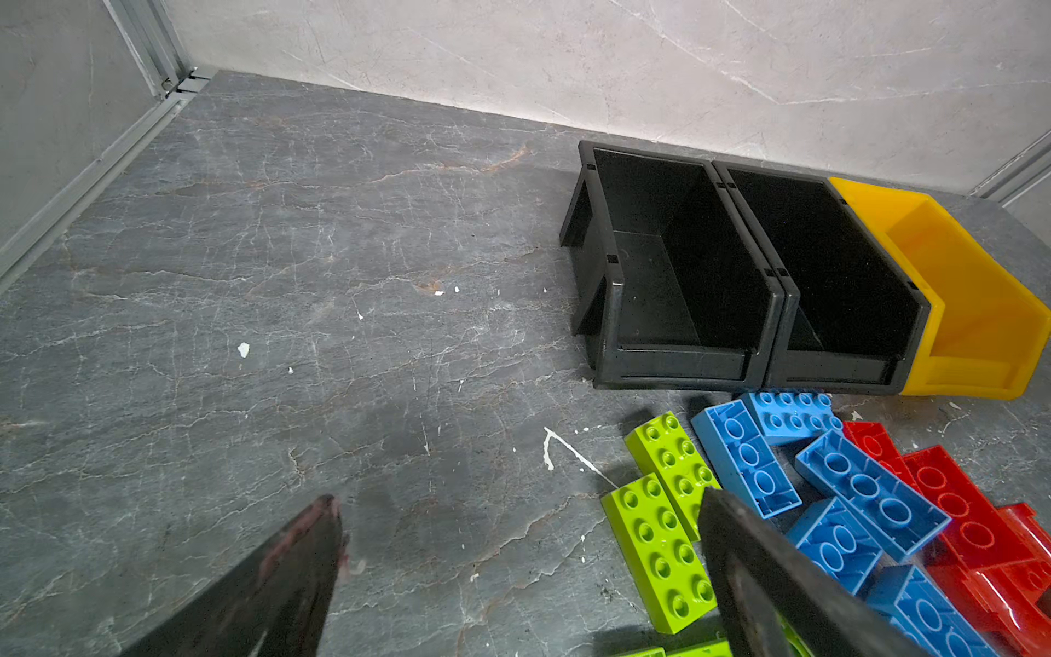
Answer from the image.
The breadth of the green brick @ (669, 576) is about 36 millimetres.
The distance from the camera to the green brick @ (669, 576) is 190 millimetres.
